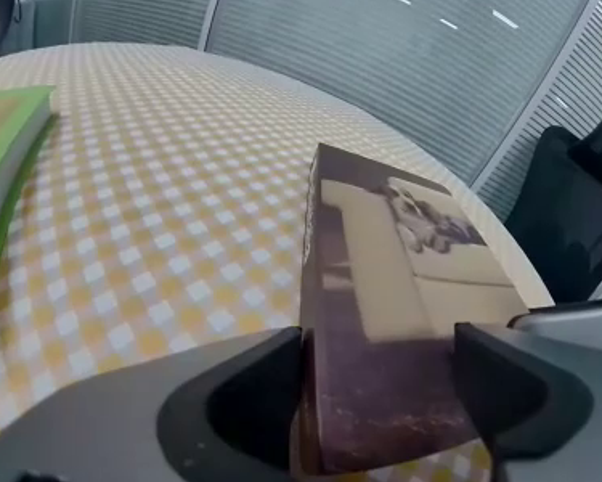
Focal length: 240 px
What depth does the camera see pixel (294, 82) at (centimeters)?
56.1 centimeters.
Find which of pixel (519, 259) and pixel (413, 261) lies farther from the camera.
Pixel (519, 259).
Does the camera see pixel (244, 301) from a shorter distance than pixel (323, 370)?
No.
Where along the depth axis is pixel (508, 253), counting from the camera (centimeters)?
24.8 centimeters.
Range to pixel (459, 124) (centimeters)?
58.5 centimeters.
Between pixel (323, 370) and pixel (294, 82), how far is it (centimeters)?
66.0 centimeters.
